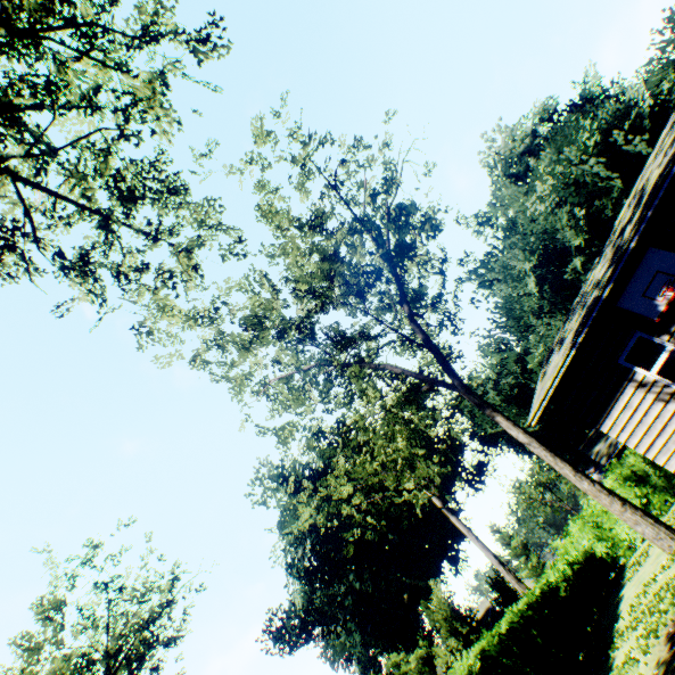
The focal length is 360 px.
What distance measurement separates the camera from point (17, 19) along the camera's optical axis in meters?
9.54

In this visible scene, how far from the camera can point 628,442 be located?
10695 mm

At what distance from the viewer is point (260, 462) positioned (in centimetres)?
4431

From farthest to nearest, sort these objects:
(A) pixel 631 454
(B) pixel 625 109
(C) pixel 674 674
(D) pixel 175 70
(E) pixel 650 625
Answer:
(B) pixel 625 109
(A) pixel 631 454
(D) pixel 175 70
(E) pixel 650 625
(C) pixel 674 674

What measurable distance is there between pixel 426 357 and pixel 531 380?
1030 inches

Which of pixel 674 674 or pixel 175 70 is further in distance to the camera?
pixel 175 70

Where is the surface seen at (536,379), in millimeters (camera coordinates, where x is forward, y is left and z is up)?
(50909, -27535, -5727)

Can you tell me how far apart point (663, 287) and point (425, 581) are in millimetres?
41154

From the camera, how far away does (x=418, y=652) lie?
5167cm

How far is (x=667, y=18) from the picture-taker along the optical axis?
2702cm

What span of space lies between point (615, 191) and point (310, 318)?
1135 inches

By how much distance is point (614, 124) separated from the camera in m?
25.9

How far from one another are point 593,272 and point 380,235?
9.68 metres

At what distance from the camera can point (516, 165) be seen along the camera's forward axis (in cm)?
4048

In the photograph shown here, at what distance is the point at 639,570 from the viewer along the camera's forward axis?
15.7 metres

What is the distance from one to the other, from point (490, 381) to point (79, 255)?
5742cm

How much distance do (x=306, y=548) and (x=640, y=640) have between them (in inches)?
1269

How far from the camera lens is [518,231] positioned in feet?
130

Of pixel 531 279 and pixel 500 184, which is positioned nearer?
pixel 531 279

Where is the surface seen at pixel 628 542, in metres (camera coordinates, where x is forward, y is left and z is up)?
(21.81, -17.00, -11.91)

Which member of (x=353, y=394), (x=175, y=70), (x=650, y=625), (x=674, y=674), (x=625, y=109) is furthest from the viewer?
(x=625, y=109)

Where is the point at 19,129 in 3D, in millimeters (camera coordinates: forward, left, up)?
(7196, 6443, 4235)

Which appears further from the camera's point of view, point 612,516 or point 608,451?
point 608,451
